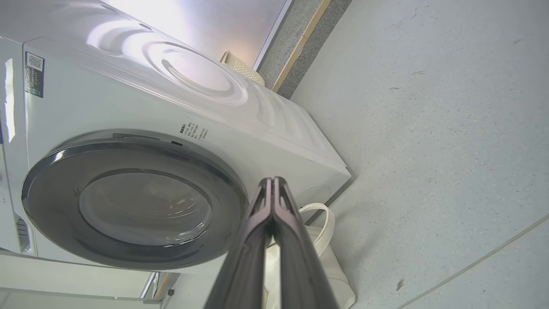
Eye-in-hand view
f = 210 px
distance camera to the spot at pixel (257, 24):
1183mm
measured depth of the spot at pixel (429, 164):
453mm
depth at the spot at pixel (321, 15):
920mm
sensor-to-spot at pixel (310, 59) distance:
1026mm
camera-to-spot at pixel (203, 89) distance:
480mm
the spot at pixel (357, 232) range from camera:
548mm
depth reading for the spot at pixel (320, 171):
551mm
